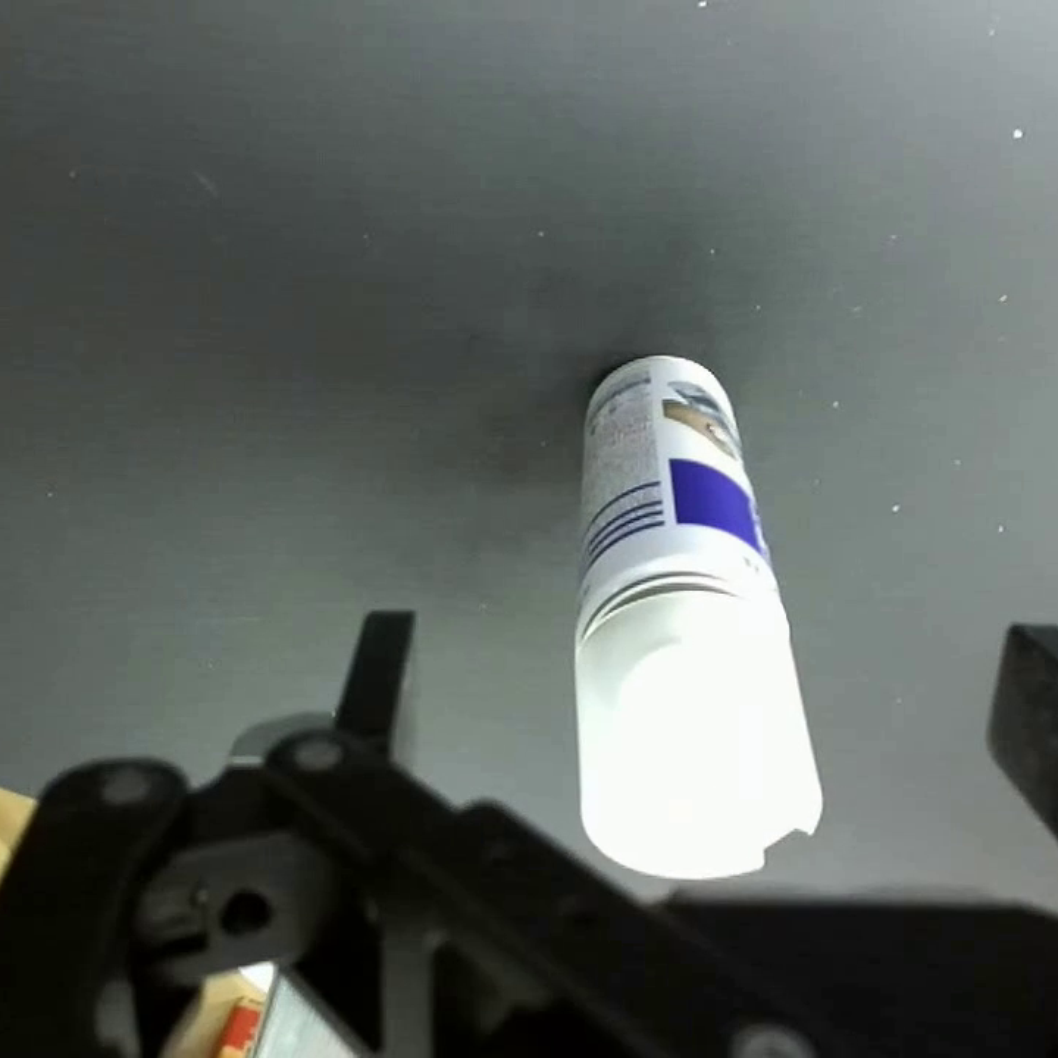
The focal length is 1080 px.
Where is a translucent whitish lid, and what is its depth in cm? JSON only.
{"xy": [703, 791], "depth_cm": 27.8}
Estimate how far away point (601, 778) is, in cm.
28.9
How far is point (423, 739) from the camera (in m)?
0.546
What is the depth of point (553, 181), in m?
0.405
